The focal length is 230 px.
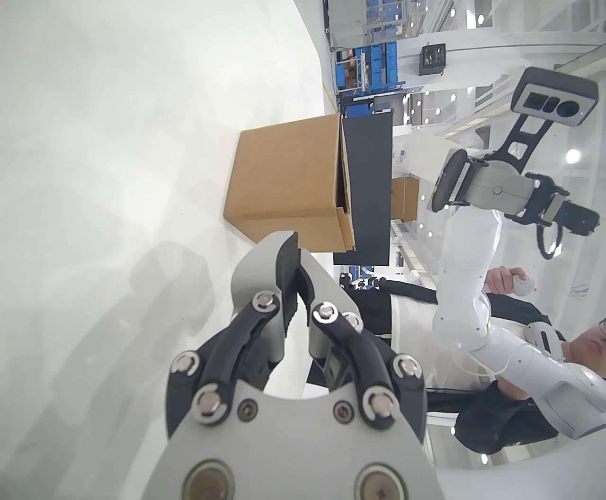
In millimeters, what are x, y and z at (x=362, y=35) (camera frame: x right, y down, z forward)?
(1487, -4853, 4743)

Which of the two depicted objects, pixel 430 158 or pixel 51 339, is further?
pixel 430 158

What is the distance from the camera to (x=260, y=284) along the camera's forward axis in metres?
0.087

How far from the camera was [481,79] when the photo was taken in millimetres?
5129

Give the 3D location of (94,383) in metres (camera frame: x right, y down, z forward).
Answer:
(-0.078, 0.050, 0.081)

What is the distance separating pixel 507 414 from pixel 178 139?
0.825 metres

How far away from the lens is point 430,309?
696 millimetres

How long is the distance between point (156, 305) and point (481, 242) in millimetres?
447

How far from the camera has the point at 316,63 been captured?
18.34 inches

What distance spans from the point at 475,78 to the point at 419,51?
1.536m

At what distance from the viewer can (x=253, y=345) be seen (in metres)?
0.073

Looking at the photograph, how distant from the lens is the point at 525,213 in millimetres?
210

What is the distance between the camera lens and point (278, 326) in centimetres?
8.4

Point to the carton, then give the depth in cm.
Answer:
[288,181], 15.3 cm

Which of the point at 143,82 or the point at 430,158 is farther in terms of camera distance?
the point at 430,158

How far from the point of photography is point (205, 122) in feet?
0.480

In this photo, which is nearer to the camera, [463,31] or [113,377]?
[113,377]

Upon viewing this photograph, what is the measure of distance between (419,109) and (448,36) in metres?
1.738
